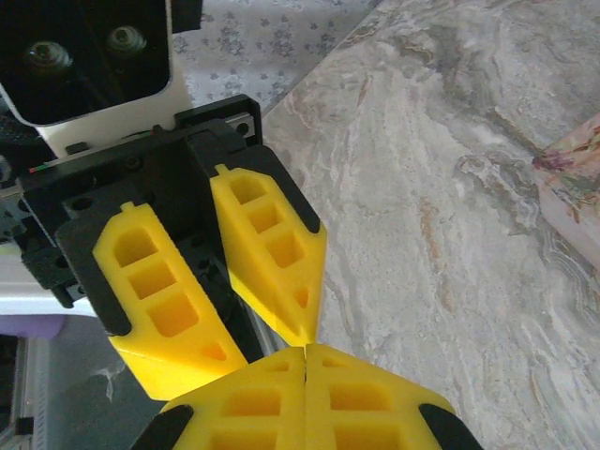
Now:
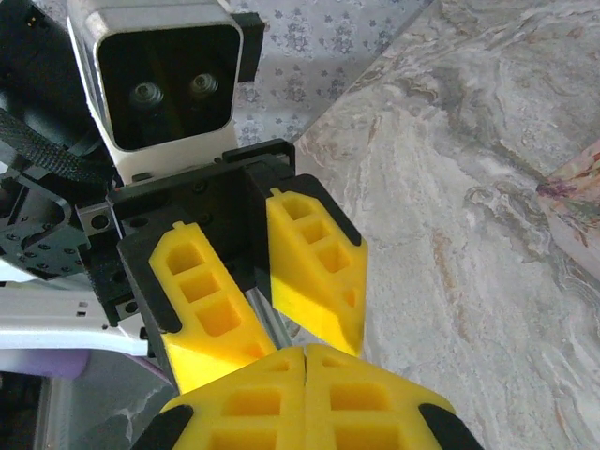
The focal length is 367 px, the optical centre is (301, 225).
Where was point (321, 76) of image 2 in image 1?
[310, 29]
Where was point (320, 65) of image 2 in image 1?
[309, 16]
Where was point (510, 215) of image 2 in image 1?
[500, 186]
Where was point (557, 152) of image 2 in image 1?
[552, 122]
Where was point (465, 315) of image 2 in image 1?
[448, 285]
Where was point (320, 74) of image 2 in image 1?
[309, 27]
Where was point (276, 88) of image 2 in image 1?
[261, 40]
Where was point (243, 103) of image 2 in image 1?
[226, 56]
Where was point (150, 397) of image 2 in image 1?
hidden
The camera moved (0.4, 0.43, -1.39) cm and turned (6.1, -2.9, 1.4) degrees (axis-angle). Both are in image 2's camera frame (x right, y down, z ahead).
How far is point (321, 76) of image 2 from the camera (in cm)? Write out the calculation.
Match in image 1: (310, 29)
Lens distortion: small
Corrected for the turn = (310, 29) rotated by (-6.1, 2.9, -1.4) degrees = (324, 76)
Shift in x = 324 - 321 = 3 px, too small to triangulate
Depth by eye ≈ 65.4 cm
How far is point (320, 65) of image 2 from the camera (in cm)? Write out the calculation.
Match in image 1: (309, 16)
Lens distortion: small
Corrected for the turn = (309, 16) rotated by (-6.1, 2.9, -1.4) degrees = (322, 64)
Shift in x = 322 - 320 = 2 px, too small to triangulate
Depth by eye ≈ 64.0 cm
